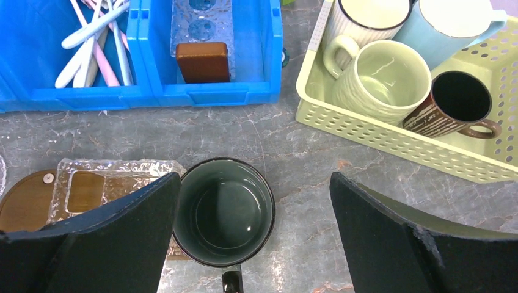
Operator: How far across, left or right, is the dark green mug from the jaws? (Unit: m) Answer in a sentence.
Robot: The left/right displacement of the dark green mug relative to the tool tip is 0.037 metres left.
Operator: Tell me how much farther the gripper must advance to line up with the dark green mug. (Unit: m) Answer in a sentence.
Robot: Counting only the direction the gripper points, the dark green mug is ahead of the jaw tips by 0.050 metres.
